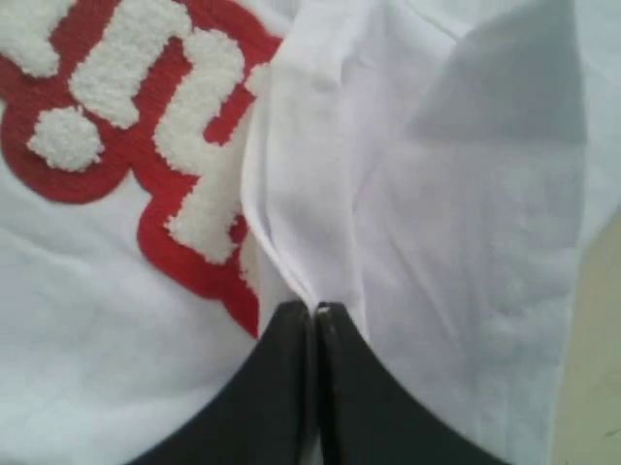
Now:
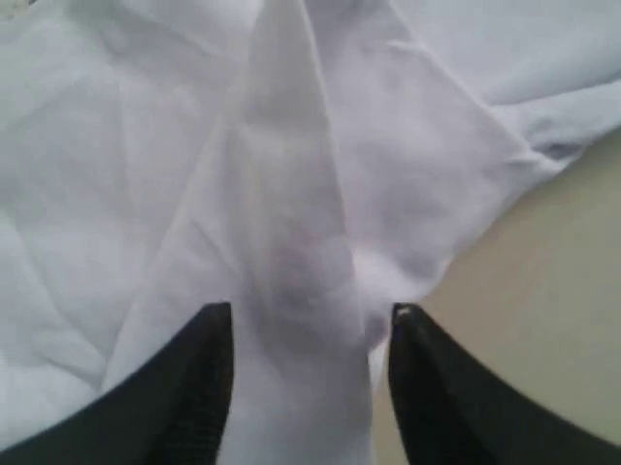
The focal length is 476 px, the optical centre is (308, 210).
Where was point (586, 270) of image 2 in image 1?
out of view
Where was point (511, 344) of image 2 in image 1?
out of view
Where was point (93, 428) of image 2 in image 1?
on the gripper
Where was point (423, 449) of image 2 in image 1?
on the gripper
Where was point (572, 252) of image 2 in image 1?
out of view
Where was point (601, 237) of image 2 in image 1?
out of view
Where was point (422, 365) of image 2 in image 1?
on the gripper
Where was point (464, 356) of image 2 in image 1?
on the gripper
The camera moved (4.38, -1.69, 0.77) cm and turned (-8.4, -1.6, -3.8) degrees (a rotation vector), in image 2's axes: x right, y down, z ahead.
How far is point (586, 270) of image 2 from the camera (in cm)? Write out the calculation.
Same point in image 1: out of view, so can't triangulate
Depth ≈ 14.3 cm
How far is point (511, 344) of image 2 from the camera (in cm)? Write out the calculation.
Same point in image 1: out of view, so can't triangulate
Depth ≈ 14.8 cm
